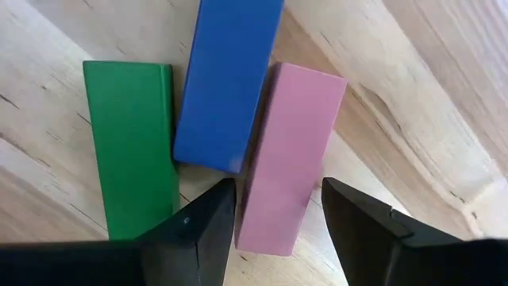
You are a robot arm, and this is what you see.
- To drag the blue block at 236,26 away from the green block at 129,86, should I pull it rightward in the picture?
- Yes.
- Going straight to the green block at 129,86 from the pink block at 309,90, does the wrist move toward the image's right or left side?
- Left.
